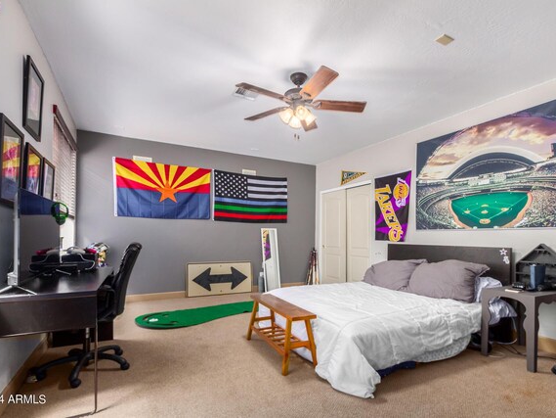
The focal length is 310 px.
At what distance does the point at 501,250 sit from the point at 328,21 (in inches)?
113

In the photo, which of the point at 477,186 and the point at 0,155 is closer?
the point at 0,155

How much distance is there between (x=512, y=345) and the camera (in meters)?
3.05

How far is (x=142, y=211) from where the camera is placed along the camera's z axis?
510cm

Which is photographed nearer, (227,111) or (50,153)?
(50,153)

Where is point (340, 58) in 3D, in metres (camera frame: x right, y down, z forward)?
(0.54, -1.29, 2.62)

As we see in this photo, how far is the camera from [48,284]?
2.14 m

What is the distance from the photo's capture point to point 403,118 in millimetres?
3944

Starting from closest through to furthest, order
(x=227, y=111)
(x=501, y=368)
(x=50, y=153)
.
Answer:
(x=501, y=368) < (x=50, y=153) < (x=227, y=111)

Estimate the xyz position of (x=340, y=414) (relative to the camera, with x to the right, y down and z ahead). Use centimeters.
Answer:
(39, 128, 192)

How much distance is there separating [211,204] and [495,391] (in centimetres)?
465

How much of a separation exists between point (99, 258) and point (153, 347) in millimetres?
1760

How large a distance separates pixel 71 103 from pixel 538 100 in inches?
202

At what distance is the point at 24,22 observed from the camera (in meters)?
2.27

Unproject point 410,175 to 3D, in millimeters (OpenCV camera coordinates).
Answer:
(1881, -471, 4294)

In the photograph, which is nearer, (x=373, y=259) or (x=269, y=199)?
(x=373, y=259)

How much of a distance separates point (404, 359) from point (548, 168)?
7.65 feet

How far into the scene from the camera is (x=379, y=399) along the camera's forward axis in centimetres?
208

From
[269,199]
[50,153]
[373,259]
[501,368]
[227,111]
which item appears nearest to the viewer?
[501,368]

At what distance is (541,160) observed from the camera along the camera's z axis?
116 inches

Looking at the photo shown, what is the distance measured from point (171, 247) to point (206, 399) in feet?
11.4

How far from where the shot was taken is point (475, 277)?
3120 millimetres

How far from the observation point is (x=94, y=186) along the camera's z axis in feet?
15.9
